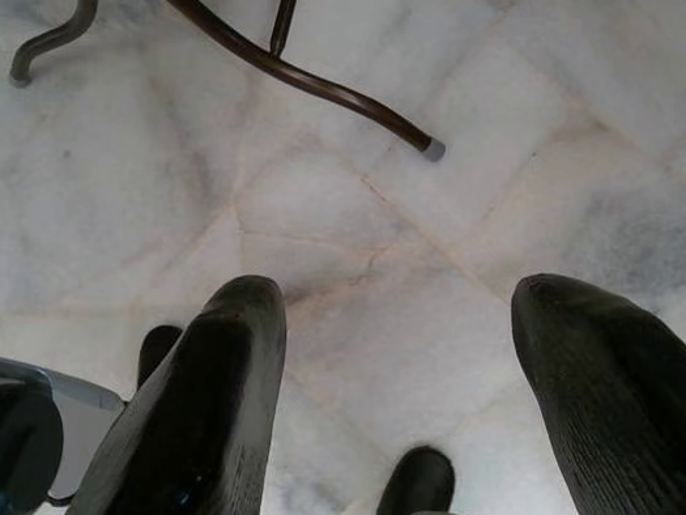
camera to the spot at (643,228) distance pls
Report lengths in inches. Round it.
Roughly 26 in
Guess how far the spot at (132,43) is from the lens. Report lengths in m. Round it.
Roughly 0.80 m
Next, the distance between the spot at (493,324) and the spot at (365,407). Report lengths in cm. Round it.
Roughly 18 cm
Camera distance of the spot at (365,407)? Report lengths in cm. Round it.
Roughly 64 cm
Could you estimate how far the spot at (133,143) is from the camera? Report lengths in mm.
Roughly 756 mm
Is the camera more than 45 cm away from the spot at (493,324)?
Yep
